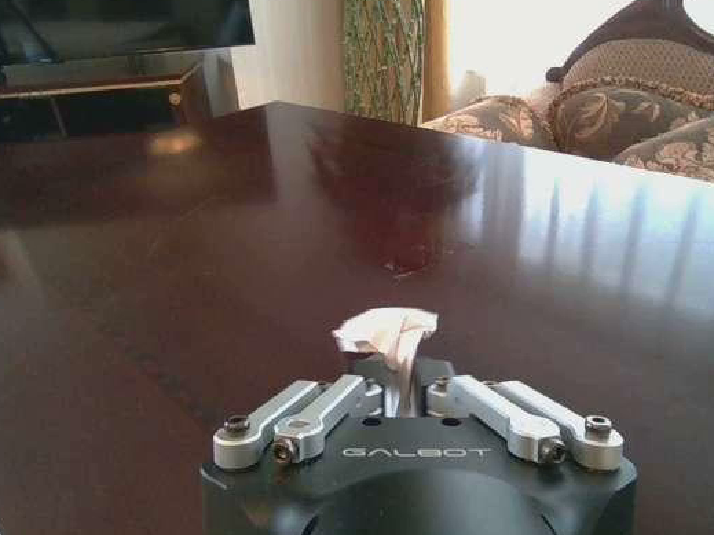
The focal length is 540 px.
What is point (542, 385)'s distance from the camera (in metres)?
0.222

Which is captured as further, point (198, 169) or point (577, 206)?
point (198, 169)

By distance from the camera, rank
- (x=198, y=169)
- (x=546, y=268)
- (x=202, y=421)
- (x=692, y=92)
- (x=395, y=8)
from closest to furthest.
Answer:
(x=202, y=421) < (x=546, y=268) < (x=198, y=169) < (x=692, y=92) < (x=395, y=8)

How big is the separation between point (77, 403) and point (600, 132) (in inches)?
54.11

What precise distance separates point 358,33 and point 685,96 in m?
1.129

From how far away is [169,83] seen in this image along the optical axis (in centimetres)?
203.6

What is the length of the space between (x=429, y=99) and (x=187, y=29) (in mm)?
1152

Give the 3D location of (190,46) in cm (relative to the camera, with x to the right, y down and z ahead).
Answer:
(-65.7, -87.7, 210.6)

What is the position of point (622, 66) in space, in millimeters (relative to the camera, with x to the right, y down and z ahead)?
(723, -548, 1418)

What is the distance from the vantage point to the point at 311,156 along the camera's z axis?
503 millimetres

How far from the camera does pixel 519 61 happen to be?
2.332 meters

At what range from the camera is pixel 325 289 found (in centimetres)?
29.9

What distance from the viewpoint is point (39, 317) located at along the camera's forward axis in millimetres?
293

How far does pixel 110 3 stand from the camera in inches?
77.14

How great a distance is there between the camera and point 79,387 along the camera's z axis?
9.50 inches

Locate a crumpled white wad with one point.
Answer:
(385, 330)

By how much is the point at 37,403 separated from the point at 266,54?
99.38 inches

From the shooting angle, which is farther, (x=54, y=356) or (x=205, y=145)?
(x=205, y=145)
